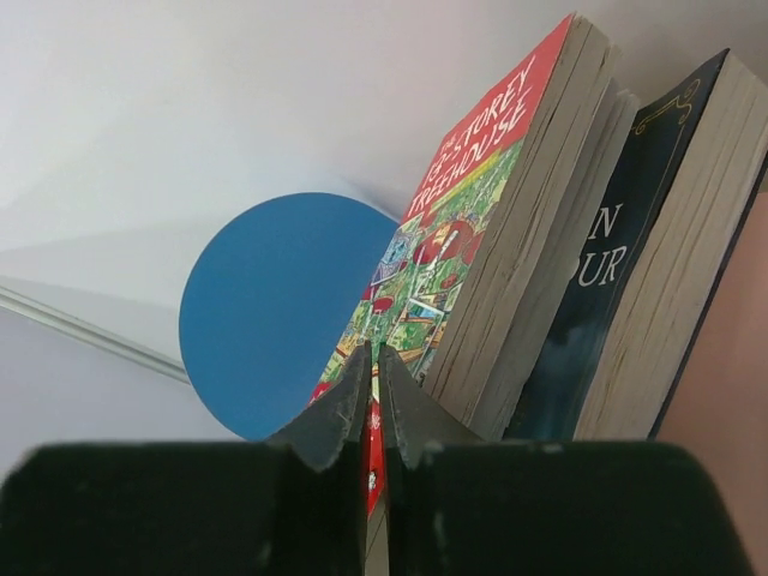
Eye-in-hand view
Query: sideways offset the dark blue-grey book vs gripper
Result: 2.2 inches to the right
